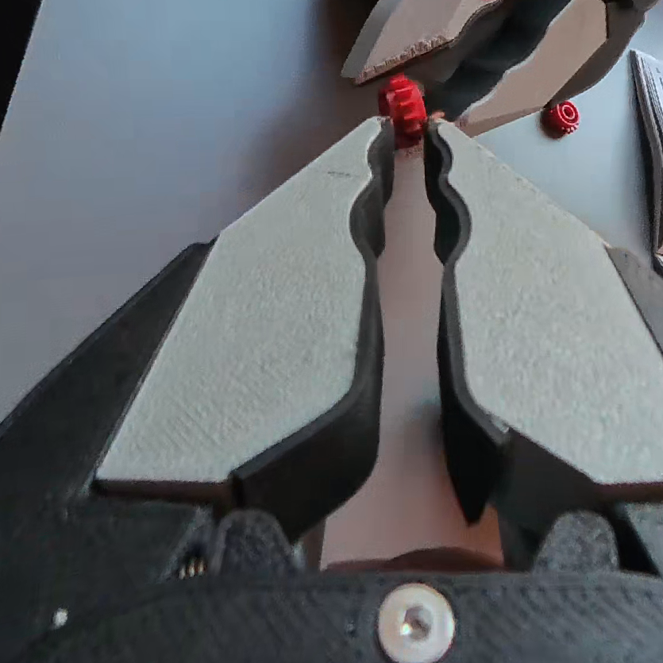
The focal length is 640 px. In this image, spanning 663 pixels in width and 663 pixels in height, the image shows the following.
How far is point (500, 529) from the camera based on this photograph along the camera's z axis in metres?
0.23

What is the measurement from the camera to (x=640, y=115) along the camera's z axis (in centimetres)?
30.1

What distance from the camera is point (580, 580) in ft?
0.19

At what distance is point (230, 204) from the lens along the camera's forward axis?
0.21 meters

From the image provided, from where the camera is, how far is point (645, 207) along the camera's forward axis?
0.29 meters
